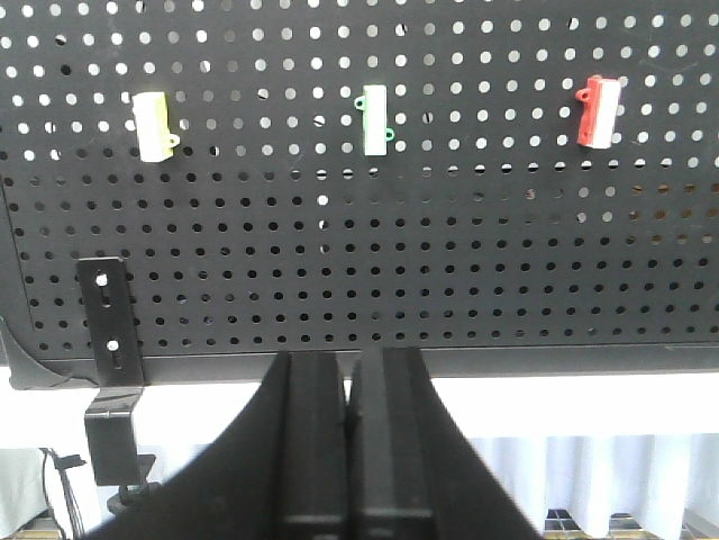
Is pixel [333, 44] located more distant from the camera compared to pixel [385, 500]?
Yes.
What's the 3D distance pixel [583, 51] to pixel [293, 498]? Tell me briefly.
Approximately 0.313 meters.
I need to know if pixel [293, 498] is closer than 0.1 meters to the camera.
Yes.
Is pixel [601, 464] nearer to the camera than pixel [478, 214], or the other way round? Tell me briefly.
I'd say pixel [478, 214].
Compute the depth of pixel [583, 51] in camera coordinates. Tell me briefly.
About 0.313 meters from the camera.
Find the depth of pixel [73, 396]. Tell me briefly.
The depth is 0.379 meters.
